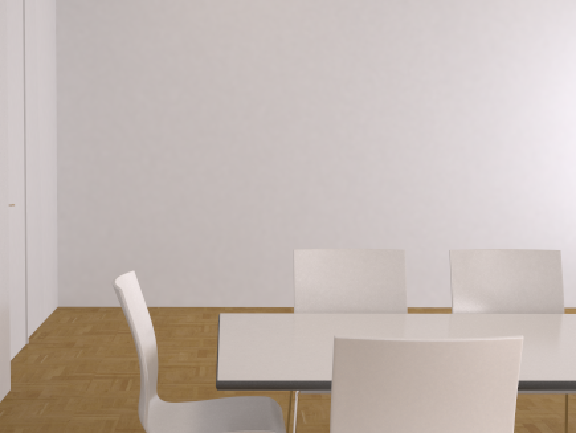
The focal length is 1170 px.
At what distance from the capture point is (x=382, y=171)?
9347mm

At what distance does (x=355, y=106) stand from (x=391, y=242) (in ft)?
3.69

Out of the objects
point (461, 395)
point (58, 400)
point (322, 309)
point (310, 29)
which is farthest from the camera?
point (310, 29)

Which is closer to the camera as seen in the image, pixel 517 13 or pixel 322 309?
pixel 322 309

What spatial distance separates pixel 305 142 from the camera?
366 inches

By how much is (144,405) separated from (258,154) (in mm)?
5713

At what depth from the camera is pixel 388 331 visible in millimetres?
4160

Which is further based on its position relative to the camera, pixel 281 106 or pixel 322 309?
pixel 281 106

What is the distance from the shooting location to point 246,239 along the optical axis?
368 inches

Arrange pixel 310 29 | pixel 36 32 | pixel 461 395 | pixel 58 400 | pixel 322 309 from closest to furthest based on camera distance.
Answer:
pixel 461 395, pixel 322 309, pixel 58 400, pixel 36 32, pixel 310 29

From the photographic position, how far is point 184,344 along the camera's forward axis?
304 inches

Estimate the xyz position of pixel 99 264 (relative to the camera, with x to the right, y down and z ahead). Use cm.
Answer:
(-149, 38, 929)

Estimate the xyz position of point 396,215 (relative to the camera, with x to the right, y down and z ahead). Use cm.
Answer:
(86, -1, 938)

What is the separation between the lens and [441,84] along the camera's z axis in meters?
9.32

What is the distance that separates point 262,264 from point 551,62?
2.79m

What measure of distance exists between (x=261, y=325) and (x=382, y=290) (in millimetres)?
834

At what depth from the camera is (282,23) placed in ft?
30.2

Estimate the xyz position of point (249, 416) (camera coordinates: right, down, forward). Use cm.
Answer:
(-13, 66, 389)

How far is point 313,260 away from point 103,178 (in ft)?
15.0

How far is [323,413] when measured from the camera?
592 centimetres

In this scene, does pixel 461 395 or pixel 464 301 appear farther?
pixel 464 301

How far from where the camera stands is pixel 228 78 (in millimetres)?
9230

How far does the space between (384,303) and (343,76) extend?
15.1 ft
